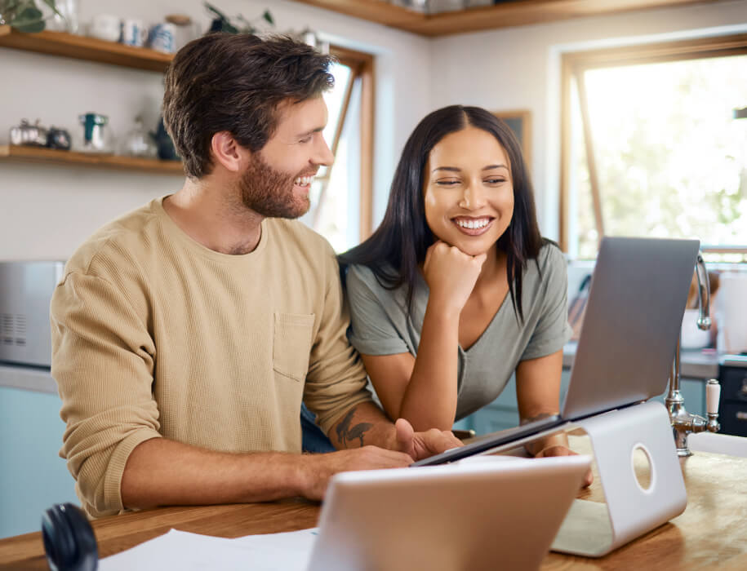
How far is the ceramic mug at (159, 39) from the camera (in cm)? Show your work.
Opposite edges: (163, 22), (163, 52)
True span ≈ 11.9 cm
Span in pixels = 52 − 22 = 30 px
Focal length ≈ 830 px
Distance from the camera = focal length × true span / span in pixels = 830 × 11.9 / 30 = 329.2 cm
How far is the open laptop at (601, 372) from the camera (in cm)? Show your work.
Opposite edges: (417, 464), (698, 241)
True span ≈ 44.1 cm
Span in pixels = √((698 − 417)² + (464 − 241)²) = 359 px
Distance from the camera = focal length × true span / span in pixels = 830 × 44.1 / 359 = 102.0 cm
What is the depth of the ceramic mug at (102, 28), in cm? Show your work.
Opposite edges: (88, 28), (120, 28)
True span ≈ 12.1 cm
Span in pixels = 120 − 88 = 32 px
Distance from the camera = focal length × true span / span in pixels = 830 × 12.1 / 32 = 313.8 cm
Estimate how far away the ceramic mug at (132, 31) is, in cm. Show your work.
Opposite edges: (120, 32), (147, 32)
True span ≈ 10.4 cm
Span in pixels = 147 − 120 = 27 px
Distance from the camera = focal length × true span / span in pixels = 830 × 10.4 / 27 = 319.7 cm
